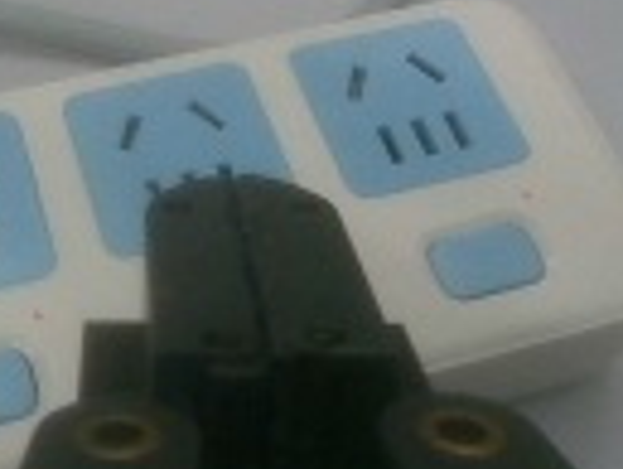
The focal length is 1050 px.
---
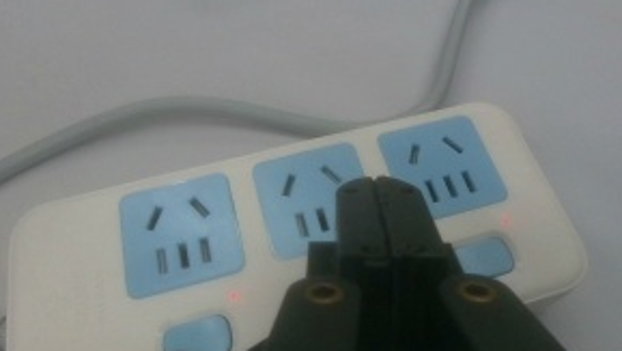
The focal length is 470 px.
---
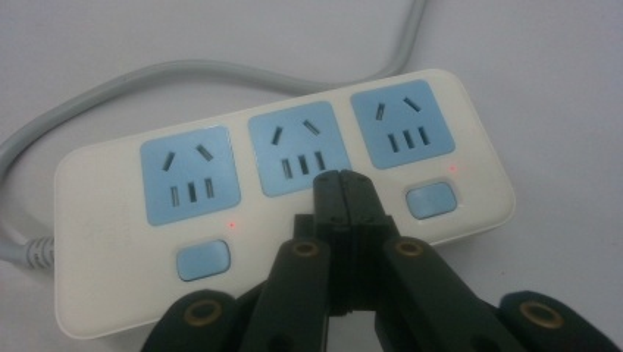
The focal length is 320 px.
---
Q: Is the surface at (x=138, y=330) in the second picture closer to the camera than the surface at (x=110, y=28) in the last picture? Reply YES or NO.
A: YES
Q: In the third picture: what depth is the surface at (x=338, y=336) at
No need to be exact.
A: About 13 centimetres
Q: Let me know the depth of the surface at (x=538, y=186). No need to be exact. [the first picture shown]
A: About 19 centimetres
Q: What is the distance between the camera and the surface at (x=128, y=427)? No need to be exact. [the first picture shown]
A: About 7 centimetres
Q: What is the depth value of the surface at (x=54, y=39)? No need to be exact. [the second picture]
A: About 22 centimetres
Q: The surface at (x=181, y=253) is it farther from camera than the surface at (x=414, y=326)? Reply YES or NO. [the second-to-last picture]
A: YES
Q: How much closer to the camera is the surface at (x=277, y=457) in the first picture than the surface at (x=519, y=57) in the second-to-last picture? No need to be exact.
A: 13 centimetres
